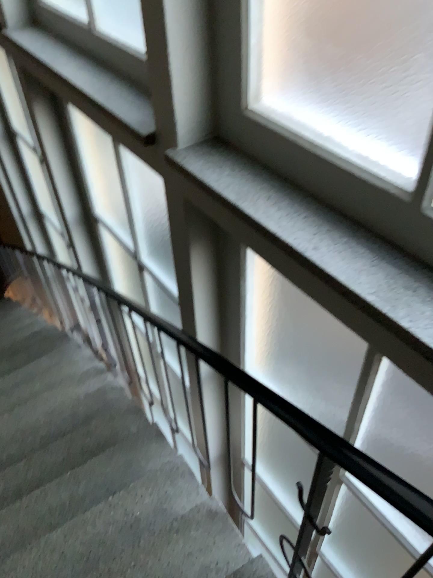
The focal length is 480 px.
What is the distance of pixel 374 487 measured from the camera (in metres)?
0.77

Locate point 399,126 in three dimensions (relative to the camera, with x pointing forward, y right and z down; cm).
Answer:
(105, 40, -34)

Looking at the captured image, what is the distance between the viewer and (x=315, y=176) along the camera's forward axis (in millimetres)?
1287

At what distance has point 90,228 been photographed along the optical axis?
344 centimetres

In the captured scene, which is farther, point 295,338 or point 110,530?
point 110,530

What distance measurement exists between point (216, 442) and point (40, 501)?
994 mm

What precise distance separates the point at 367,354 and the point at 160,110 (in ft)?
3.26

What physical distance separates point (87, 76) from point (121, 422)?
5.82 ft

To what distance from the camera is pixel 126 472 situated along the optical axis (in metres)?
2.26

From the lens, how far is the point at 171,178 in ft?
5.62

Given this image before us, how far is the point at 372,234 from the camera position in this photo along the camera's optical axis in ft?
3.88

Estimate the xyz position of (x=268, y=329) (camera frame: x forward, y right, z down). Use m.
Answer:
(2.08, 0.23, 0.20)

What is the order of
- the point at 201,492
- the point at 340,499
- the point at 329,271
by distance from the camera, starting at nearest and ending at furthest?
the point at 329,271 → the point at 201,492 → the point at 340,499

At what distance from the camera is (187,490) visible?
2.06 m

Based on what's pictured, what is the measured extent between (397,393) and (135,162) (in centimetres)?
167

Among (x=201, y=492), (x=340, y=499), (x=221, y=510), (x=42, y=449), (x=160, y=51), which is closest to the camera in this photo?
(x=160, y=51)

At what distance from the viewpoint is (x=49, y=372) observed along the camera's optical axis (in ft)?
12.0

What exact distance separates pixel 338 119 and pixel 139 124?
78 centimetres

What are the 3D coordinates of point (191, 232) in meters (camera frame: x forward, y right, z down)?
(1.79, -0.09, -0.19)

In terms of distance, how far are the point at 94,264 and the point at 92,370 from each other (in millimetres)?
787

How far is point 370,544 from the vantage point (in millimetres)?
2166

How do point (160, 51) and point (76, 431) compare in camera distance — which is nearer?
point (160, 51)

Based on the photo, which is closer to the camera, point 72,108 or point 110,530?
point 110,530
